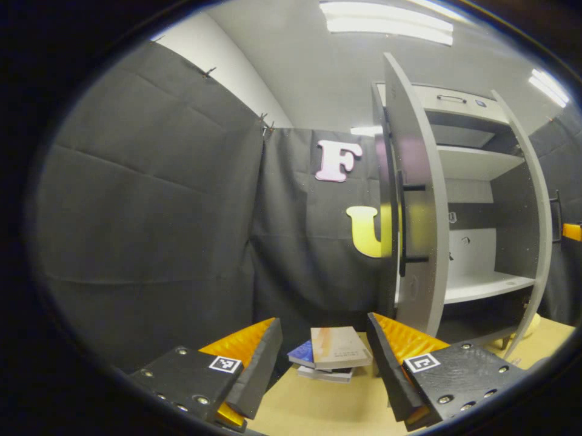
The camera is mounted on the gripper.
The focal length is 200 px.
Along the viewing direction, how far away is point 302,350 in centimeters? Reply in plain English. The distance between the lens and point 302,350 is 54.1 cm.
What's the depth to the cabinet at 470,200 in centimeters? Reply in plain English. The camera sees the cabinet at 470,200 at a depth of 52.7 cm.
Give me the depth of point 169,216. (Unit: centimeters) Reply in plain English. The camera sees point 169,216 at a depth of 60.0 cm.
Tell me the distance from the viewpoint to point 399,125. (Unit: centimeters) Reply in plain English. Along the camera's viewing axis, point 399,125 is 30.0 cm out.
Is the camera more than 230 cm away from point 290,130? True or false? False
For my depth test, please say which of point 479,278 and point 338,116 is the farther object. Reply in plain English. Given point 479,278 and point 338,116, the farther one from the lens is point 338,116.
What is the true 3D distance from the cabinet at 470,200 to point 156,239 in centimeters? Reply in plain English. The distance of the cabinet at 470,200 from point 156,239 is about 118.5 cm.
